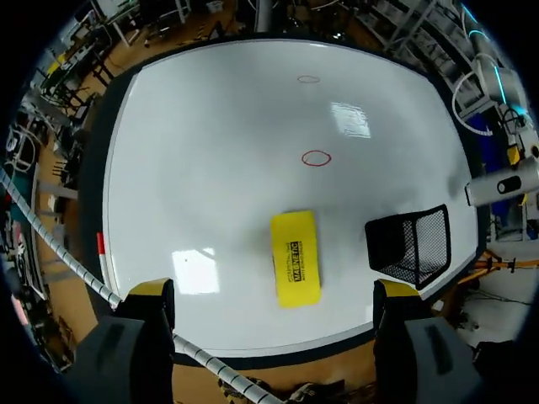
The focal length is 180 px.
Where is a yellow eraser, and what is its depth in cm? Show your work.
Pixel: (292, 229)
Edge pixels: (274, 261), (317, 257)
Apparent size = √((317 - 274)² + (261 - 257)²) = 43 px
Physical size ≈ 4.8 cm
Depth = focal length · physical size / apparent size = 180 · 4.8 / 43 = 20.1 cm
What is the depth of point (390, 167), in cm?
23.9
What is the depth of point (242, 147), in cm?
22.6
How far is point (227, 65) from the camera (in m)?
0.246
